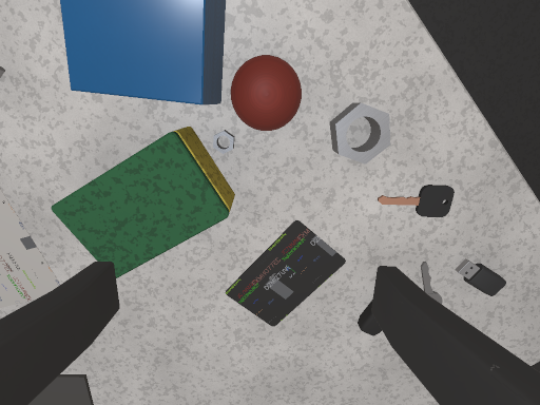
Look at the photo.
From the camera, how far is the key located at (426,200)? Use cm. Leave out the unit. 20.1
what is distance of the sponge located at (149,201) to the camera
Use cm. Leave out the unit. 15.9
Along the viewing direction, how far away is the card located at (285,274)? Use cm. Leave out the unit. 22.2
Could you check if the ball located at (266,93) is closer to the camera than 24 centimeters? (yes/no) Yes
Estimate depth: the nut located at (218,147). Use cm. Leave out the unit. 18.2
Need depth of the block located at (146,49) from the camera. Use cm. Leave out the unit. 11.8
